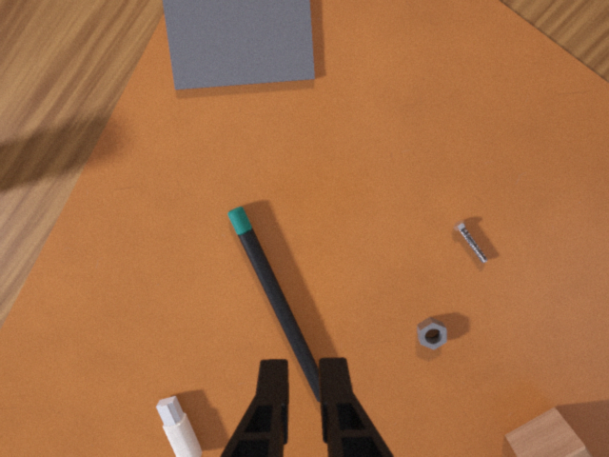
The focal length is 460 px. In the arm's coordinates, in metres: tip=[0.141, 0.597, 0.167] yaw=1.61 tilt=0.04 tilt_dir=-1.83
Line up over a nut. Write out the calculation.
Nut: pixel (435, 339)
Where the gripper would land: (309, 258)
Gap right in the picture: about 0.078 m
Gap up in the picture: about -0.052 m
Picture right, in the arm's axes = (cos(yaw), sin(yaw)) = (cos(1.61), sin(1.61)) = (-0.039, 0.999)
Picture up, in the arm's axes = (-sin(yaw), cos(yaw)) = (-0.999, -0.039)
Move = gap right * picture right + gap up * picture up = 0.078 * (-0.039, 0.999) + (-0.052) * (-0.999, -0.039) = (0.049, 0.080) m
New position = tip + move = (0.141, 0.597) + (0.049, 0.080) = (0.190, 0.677) m
Length of the move = sqrt(0.049^2 + 0.080^2) = 0.094 m
Lined up to begin with (within 0.02 m)? 0.094 >= 0.02, so no
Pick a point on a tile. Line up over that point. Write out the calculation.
Tile: pixel (239, 42)
Where the gripper would land: (309, 258)
Gap right in the picture: about -0.035 m
Gap up in the picture: about 0.123 m
Picture right, in the arm's axes = (cos(yaw), sin(yaw)) = (cos(1.61), sin(1.61)) = (-0.039, 0.999)
Picture up, in the arm's axes = (-sin(yaw), cos(yaw)) = (-0.999, -0.039)
Move = gap right * picture right + gap up * picture up = -0.035 * (-0.039, 0.999) + 0.123 * (-0.999, -0.039) = (-0.122, -0.040) m
New position = tip + move = (0.141, 0.597) + (-0.122, -0.040) = (0.019, 0.557) m
Length of the move = sqrt((-0.122)^2 + (-0.040)^2) = 0.128 m
Lined up to begin with (within 0.02 m)? 0.128 >= 0.02, so no
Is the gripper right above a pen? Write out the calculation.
Pen: pixel (275, 296)
Where the gripper would land: (309, 258)
Gap right in the picture: about -0.020 m
Gap up in the picture: about -0.020 m
Picture right, in the arm's axes = (cos(yaw), sin(yaw)) = (cos(1.61), sin(1.61)) = (-0.039, 0.999)
Picture up, in the arm's axes = (-sin(yaw), cos(yaw)) = (-0.999, -0.039)
Move = gap right * picture right + gap up * picture up = -0.020 * (-0.039, 0.999) + (-0.020) * (-0.999, -0.039) = (0.021, -0.019) m
New position = tip + move = (0.141, 0.597) + (0.021, -0.019) = (0.162, 0.578) m
Length of the move = sqrt(0.021^2 + (-0.019)^2) = 0.028 m
Lined up (within 0.02 m)? 0.028 >= 0.02, so no
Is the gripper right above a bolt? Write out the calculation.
Bolt: pixel (470, 240)
Where the gripper would land: (309, 258)
Gap right in the picture: about 0.095 m
Gap up in the picture: about 0.012 m
Picture right, in the arm's axes = (cos(yaw), sin(yaw)) = (cos(1.61), sin(1.61)) = (-0.039, 0.999)
Picture up, in the arm's axes = (-sin(yaw), cos(yaw)) = (-0.999, -0.039)
Move = gap right * picture right + gap up * picture up = 0.095 * (-0.039, 0.999) + 0.012 * (-0.999, -0.039) = (-0.016, 0.094) m
New position = tip + move = (0.141, 0.597) + (-0.016, 0.094) = (0.125, 0.691) m
Length of the move = sqrt((-0.016)^2 + 0.094^2) = 0.095 m
Lined up (within 0.02 m)? 0.095 >= 0.02, so no
